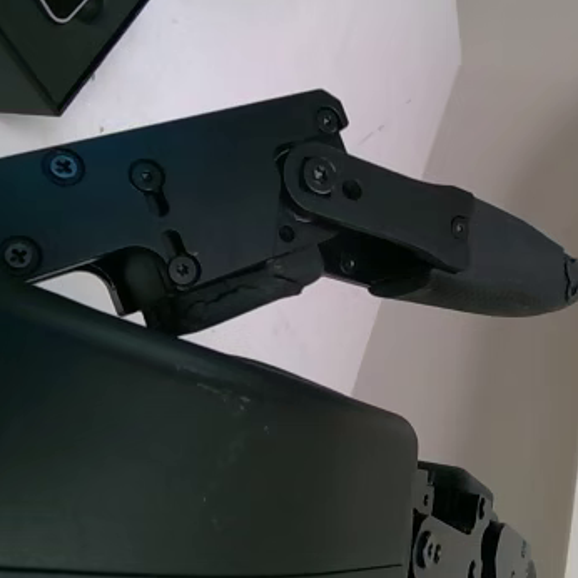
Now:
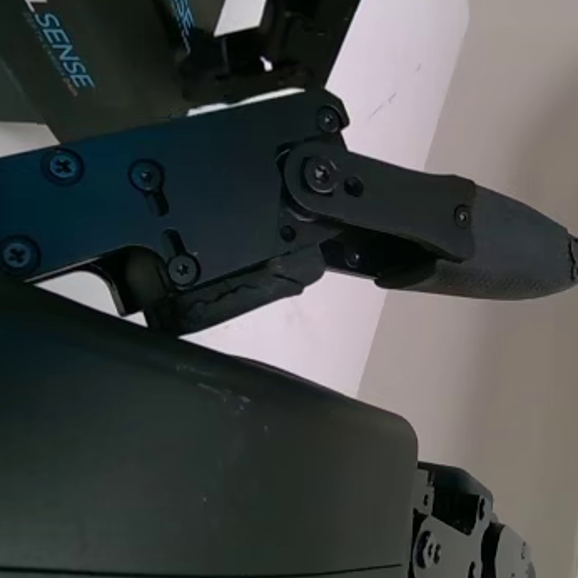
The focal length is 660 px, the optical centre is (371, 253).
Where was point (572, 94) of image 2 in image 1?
[562, 134]
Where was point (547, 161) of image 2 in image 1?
[538, 197]
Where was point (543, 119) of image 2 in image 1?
[534, 157]
